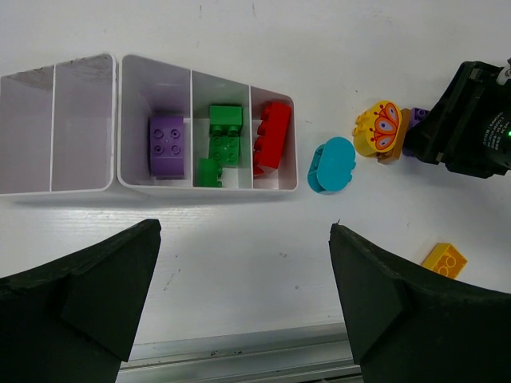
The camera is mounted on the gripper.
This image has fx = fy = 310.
in this photo, which way does the white plastic divided tray at (59,113) have to slide to end up at the red lego at (268,145): right or left? Answer: right
The purple lego at (165,129) stays where it is. Does the white plastic divided tray at (59,113) need to be moved left or right to reach it? Answer: right
Moving the gripper 3 inches ahead, are its fingertips left short of the white plastic divided tray at (59,113)? Yes or no? Answer: yes
